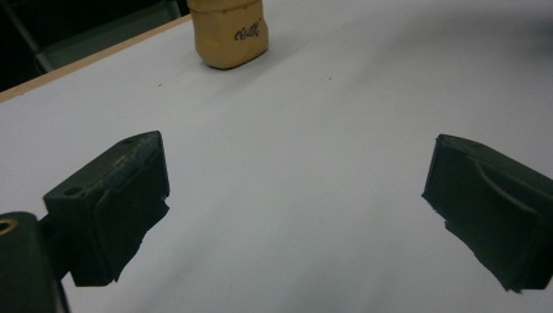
### How far away from the viewer does the spot at pixel 208,211 sit (cm)? Roughly is fine. Tell me briefly.
Somewhere near 18 cm.

### What depth would a depth sensor at the camera report for the tan cup at 231,31 (cm)? Roughly is fine. Tell me briefly.
Estimated at 29 cm.

### How far does the tan cup at 231,31 sit from the spot at pixel 467,114 (cm)? Roughly is fine. Tell me briefly.
~22 cm

### Estimate how far from the lens the spot at pixel 467,114 is. (in cm) Roughly is fine. Tell me briefly.
It's roughly 21 cm from the lens.

### Depth of the spot at pixel 464,98 from the viewer (cm)? Roughly is fine. Tell me briefly.
23 cm from the camera.

### If I'm looking through this camera, how far away is the spot at pixel 414,29 (cm)? Roughly is fine. Tell me briefly.
That's 34 cm.

